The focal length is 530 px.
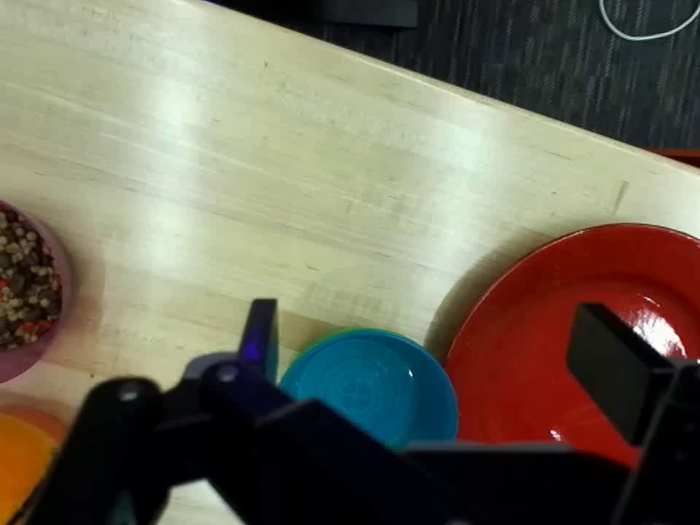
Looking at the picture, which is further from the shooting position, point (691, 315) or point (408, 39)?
point (408, 39)

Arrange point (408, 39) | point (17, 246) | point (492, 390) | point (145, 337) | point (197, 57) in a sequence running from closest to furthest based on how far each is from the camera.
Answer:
point (17, 246)
point (197, 57)
point (145, 337)
point (492, 390)
point (408, 39)

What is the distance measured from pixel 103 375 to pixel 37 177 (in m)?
0.139

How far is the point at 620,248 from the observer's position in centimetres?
37.4

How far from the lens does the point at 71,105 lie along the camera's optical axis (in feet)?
1.100

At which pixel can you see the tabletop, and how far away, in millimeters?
(297, 219), 365 millimeters

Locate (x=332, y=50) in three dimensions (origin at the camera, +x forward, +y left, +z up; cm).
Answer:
(35.1, 1.2, 13.9)

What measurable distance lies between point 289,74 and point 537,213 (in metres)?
0.197

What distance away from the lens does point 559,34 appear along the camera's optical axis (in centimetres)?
119.5

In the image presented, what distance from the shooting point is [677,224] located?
401 mm

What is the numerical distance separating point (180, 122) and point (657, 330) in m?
0.371

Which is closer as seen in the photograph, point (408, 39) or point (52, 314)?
point (52, 314)

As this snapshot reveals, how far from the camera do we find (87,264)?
1.151ft

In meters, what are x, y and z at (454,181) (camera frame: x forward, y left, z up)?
(0.375, -0.072, 0.056)

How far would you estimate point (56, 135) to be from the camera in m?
0.337

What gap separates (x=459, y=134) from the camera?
0.370 meters

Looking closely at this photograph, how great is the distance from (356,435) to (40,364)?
1.127ft

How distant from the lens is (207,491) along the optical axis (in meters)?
0.386
